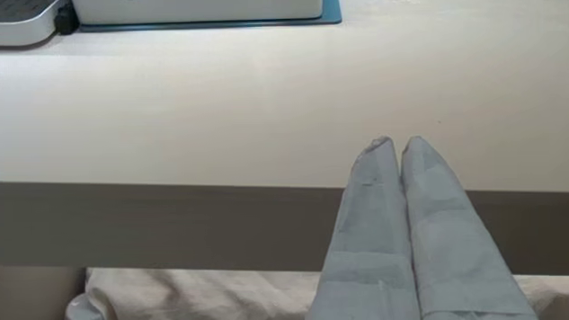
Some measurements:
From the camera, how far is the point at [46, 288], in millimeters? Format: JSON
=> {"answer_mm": 766}
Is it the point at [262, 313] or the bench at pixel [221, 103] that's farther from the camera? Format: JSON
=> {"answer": "point at [262, 313]"}
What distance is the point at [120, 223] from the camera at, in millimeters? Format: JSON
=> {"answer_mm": 491}
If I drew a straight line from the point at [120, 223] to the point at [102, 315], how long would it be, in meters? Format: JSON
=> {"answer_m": 0.337}
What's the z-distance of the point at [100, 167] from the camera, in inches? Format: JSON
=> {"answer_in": 19.1}
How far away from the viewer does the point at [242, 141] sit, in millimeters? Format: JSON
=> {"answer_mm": 502}
